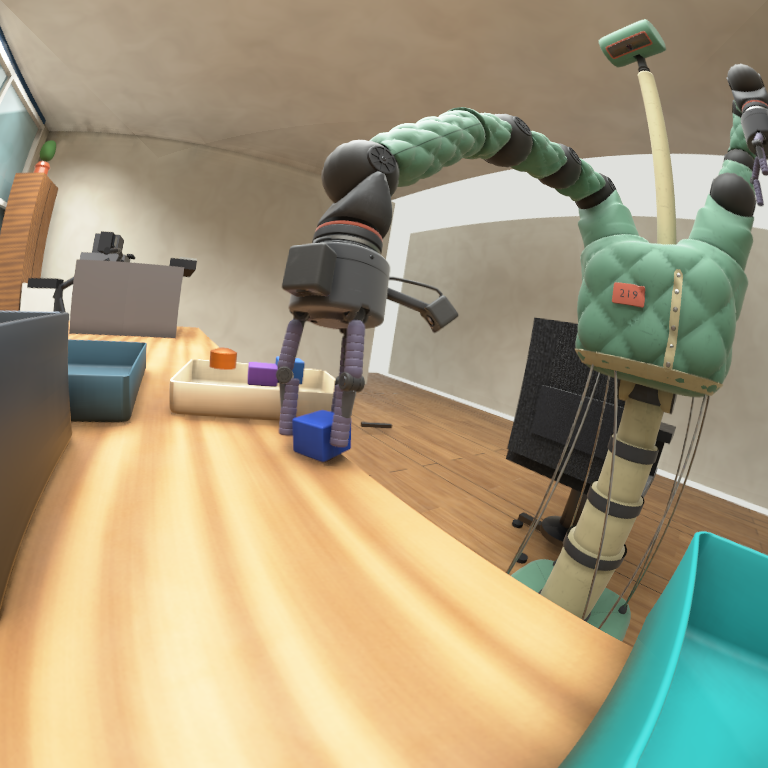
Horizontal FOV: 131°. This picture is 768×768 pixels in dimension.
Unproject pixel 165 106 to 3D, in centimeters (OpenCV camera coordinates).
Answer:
(-199.3, -253.2, 182.7)

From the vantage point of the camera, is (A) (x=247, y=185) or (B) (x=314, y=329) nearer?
(A) (x=247, y=185)

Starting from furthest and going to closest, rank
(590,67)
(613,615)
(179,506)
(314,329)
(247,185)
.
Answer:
(314,329)
(247,185)
(590,67)
(613,615)
(179,506)

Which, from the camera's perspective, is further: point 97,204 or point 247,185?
point 247,185

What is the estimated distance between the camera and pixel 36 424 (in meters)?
0.114

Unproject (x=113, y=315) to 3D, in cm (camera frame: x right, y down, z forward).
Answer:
(-79.9, -20.2, 74.8)

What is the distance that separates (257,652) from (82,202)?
4.197 metres

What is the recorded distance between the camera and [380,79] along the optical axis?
1.710 meters

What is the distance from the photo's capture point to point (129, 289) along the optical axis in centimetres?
76.1

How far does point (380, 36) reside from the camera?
1.248 m

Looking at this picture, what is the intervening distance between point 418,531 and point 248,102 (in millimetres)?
3323

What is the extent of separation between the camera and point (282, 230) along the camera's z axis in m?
3.576

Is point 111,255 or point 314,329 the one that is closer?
point 111,255

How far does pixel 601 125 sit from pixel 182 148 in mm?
4028

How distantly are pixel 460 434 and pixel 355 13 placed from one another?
3.356 m

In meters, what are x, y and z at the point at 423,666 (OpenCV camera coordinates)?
(0.014, 0.102, 0.090)

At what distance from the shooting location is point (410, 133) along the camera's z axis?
0.283 m

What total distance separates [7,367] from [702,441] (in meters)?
4.003

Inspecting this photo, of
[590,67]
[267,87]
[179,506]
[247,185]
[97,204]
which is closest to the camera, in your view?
[179,506]

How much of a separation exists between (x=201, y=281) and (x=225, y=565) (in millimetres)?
3813

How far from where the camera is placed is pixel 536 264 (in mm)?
3853

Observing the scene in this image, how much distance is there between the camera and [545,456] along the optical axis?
110.6 centimetres

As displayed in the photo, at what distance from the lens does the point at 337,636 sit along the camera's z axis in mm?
101
